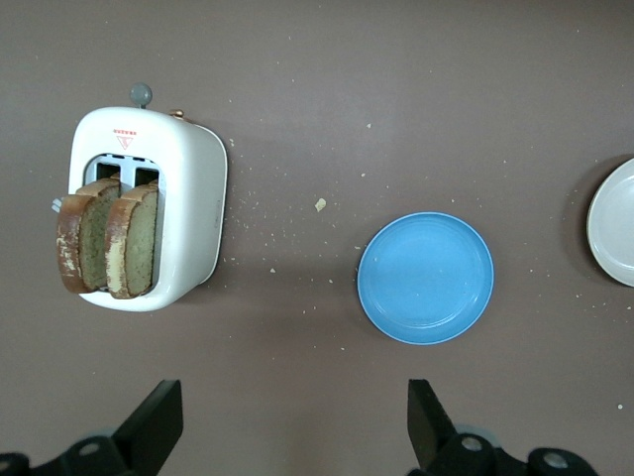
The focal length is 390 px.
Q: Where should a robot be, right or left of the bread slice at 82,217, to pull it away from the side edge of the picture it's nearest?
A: right
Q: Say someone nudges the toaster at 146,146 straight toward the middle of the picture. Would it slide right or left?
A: right
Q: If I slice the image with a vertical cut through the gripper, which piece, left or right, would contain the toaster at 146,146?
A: left
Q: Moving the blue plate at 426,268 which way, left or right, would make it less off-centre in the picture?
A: left
